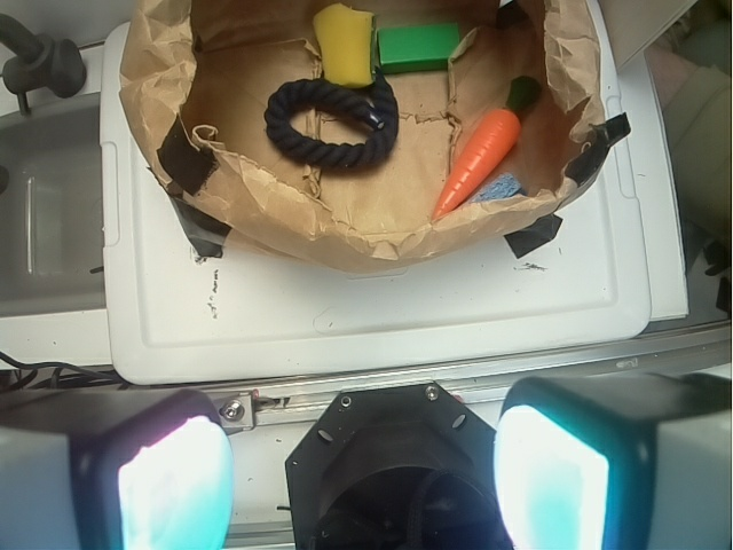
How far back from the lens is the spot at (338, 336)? about 27.6 centimeters
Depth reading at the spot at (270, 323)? about 27.7 centimeters
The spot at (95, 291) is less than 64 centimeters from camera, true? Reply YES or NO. YES
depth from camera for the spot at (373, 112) about 26.0 centimeters
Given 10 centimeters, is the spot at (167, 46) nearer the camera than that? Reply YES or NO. NO
